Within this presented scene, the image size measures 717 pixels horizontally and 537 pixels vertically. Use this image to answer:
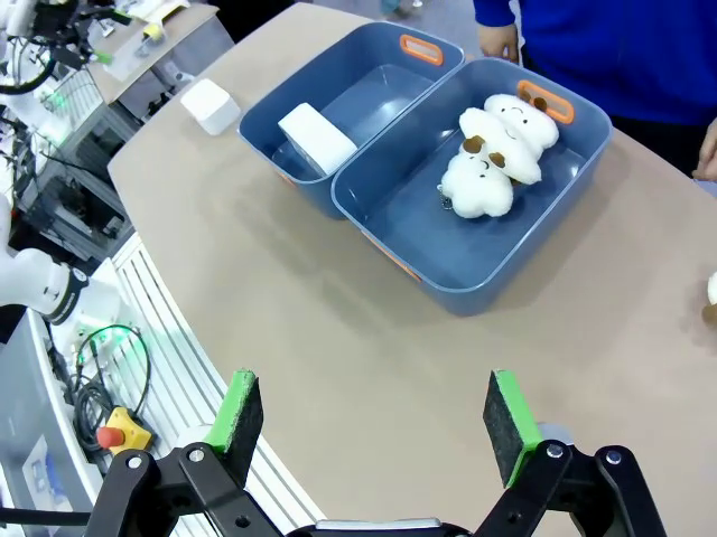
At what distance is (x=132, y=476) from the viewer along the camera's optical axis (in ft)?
0.26

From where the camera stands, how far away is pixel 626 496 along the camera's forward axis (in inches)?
2.69

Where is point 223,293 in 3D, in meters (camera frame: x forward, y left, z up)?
(0.522, 0.181, -0.023)

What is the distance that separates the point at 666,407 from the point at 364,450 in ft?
1.05

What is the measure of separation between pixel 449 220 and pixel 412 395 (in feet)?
0.66

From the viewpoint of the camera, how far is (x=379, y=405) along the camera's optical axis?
407 mm

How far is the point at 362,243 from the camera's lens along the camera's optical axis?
491 mm

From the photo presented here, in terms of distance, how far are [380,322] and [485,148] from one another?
0.22 metres

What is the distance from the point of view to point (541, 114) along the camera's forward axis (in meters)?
0.42

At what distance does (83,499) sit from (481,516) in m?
0.74

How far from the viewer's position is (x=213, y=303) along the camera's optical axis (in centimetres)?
52.1

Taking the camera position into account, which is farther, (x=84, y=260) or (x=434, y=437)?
(x=84, y=260)

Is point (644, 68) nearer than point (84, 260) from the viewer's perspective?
Yes

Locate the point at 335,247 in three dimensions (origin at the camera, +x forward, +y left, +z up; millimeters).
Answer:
(498, 29, 36)

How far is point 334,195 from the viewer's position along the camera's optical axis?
0.41 metres

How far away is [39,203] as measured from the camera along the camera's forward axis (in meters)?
1.35

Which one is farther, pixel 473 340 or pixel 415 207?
pixel 415 207
